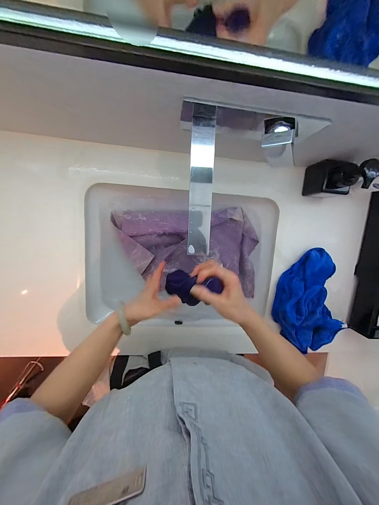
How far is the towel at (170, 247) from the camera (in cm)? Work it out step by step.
Opposite edges: (116, 232), (258, 243)
Actual size ~ 38.4 cm
Size in pixels = sqrt((258 - 116)**2 + (243 - 232)**2) = 142 px
Focal length ~ 190 px
Depth = focal length * actual size / size in pixels = 190 * 38.4 / 142 = 51.4 cm
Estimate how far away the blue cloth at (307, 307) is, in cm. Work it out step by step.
Opposite edges: (306, 251), (305, 354)
Actual size ~ 26.7 cm
Size in pixels = sqrt((306 - 305)**2 + (354 - 251)**2) = 103 px
Depth = focal length * actual size / size in pixels = 190 * 26.7 / 103 = 49.3 cm
